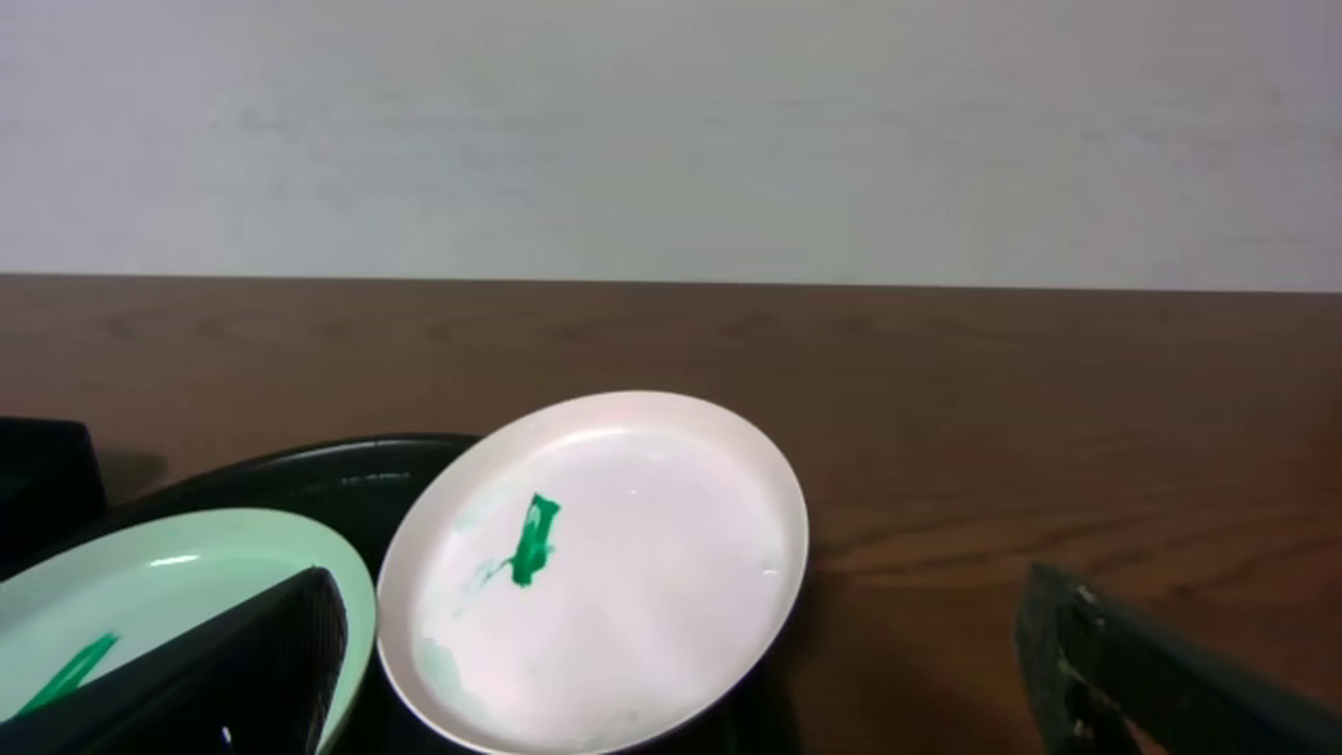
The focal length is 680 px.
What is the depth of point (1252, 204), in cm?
51.4
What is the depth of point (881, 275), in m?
0.575
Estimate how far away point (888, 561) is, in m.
0.318
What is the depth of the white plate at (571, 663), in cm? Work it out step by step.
Actual size ≈ 17.4 cm
Edge pixels: (382, 572), (802, 572)
Size in pixels = 802 - 382 = 420 px
Distance from the camera = focal length * actual size / size in pixels = 680 * 17.4 / 420 = 28.2 cm
